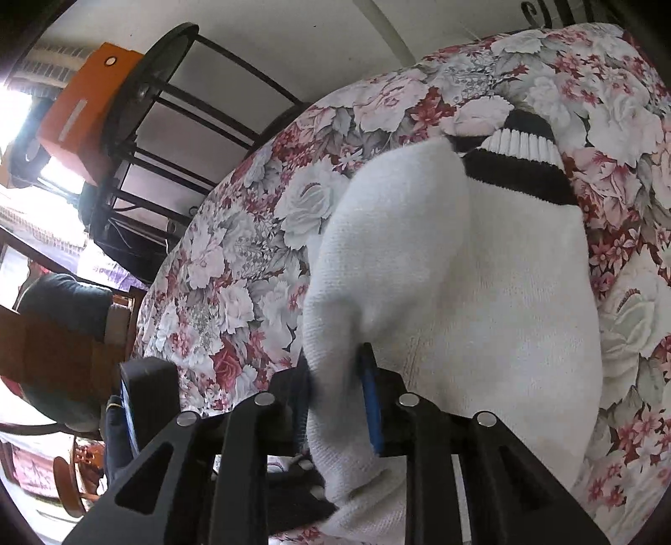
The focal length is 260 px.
Is the separation between the sweater at (482,293) and the camera under 8.3 inches?
A. No
B. Yes
B. Yes
Is the separation between the spot at (344,286) and the camera under 3 inches?
A. Yes
B. No
B. No
Is the separation between the spot at (404,97) and the camera under 4 inches?
A. Yes
B. No
B. No
Is the separation between the spot at (185,147) and the camera under 20 inches?
A. No
B. Yes
A. No
Is the separation between the spot at (540,403) and the camera under 2 inches?
A. Yes
B. No
B. No
